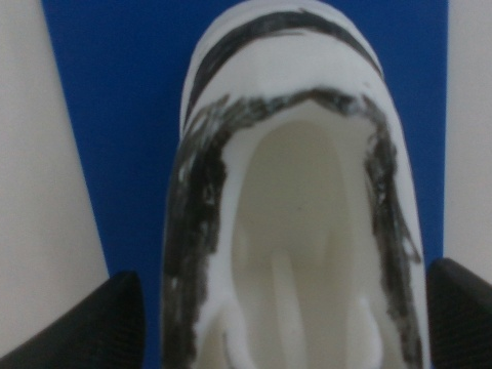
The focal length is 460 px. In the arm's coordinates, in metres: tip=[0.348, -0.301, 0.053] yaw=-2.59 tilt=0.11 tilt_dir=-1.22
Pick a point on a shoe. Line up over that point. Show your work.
Shoe: pixel (292, 246)
Where the gripper would land: (280, 249)
Error right in the picture ≈ 0.000 m
Error up in the picture ≈ 0.027 m
Picture right, in the arm's axes = (cos(yaw), sin(yaw)) = (cos(-2.59), sin(-2.59)) = (-0.852, -0.524)
Picture up, in the arm's axes = (-sin(yaw), cos(yaw)) = (0.524, -0.852)
Move = error right × picture right + error up × picture up = 0.000 × (-0.852, -0.524) + 0.027 × (0.524, -0.852) = (0.014, -0.023) m
Goal = tip + move = (0.348, -0.301) + (0.014, -0.023) = (0.362, -0.324) m
Distance to move = √(0.014² + (-0.023)²) = 0.027 m
Lined up before the move (within 0.02 m)? 0.027 ≥ 0.02, so no
